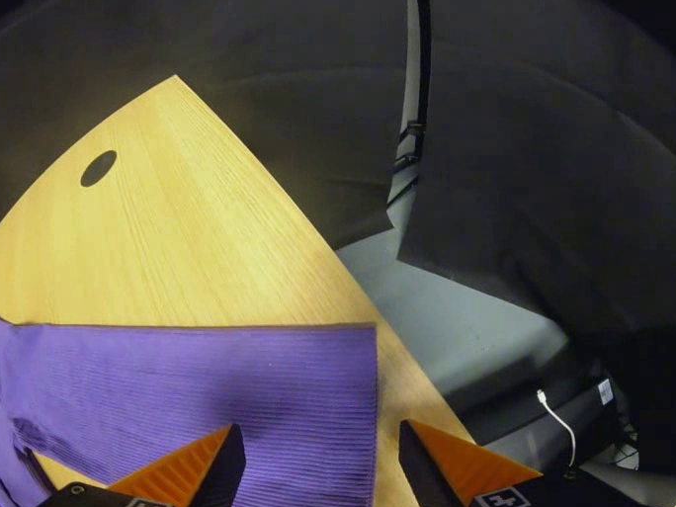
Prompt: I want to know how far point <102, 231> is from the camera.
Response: 9.1 in

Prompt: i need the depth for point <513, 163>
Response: 20.7 in

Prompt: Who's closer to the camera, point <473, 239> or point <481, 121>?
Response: Point <481, 121>

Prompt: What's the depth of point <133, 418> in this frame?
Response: 6.0 in

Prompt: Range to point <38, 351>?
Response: 7.1 in

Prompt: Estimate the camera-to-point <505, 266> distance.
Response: 30.0 in

